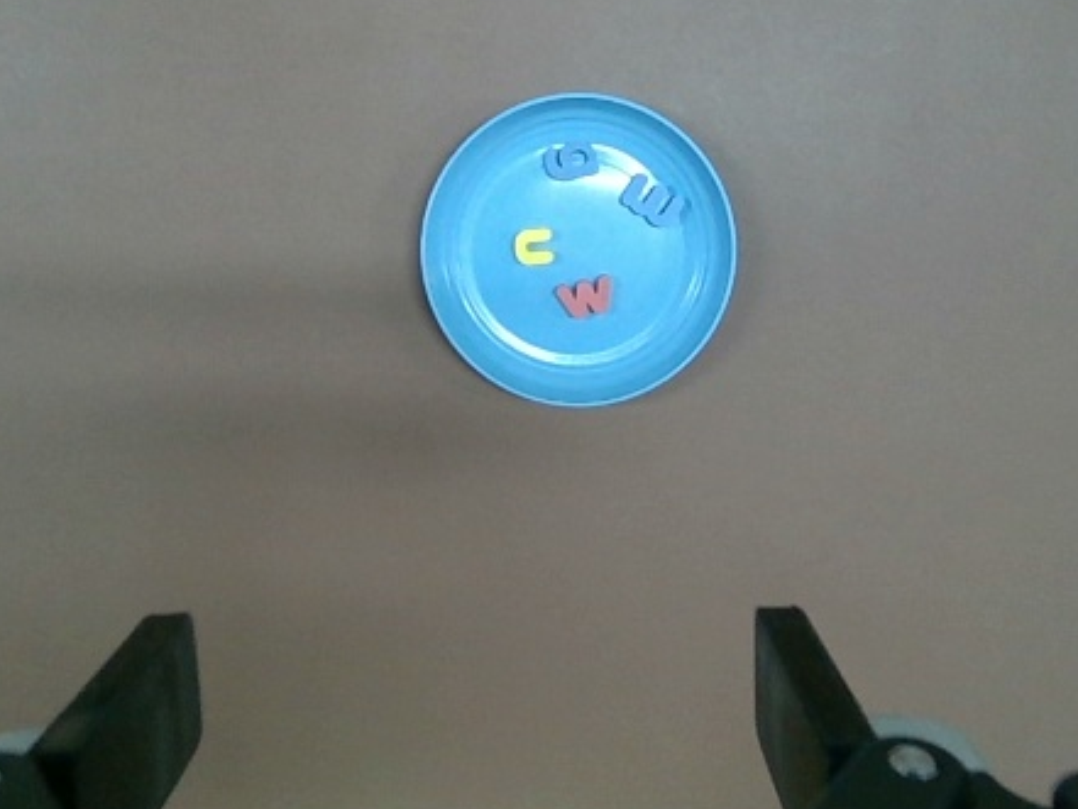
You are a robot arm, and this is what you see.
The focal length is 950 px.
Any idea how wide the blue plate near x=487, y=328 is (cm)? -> 20.0 centimetres.
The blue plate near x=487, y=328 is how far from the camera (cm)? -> 61.2 centimetres.
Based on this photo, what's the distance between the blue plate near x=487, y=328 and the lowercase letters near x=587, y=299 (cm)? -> 6.7 centimetres.
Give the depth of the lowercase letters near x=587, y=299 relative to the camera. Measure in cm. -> 61.3 centimetres.
